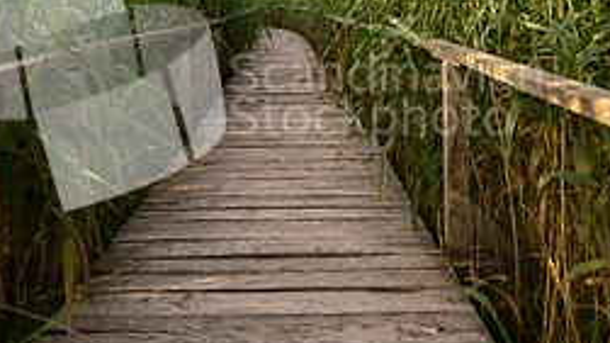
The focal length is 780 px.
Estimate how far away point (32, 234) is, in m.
2.45
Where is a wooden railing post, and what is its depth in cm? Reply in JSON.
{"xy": [455, 166], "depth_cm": 265.6}
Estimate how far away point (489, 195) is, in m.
2.65
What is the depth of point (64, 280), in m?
2.41
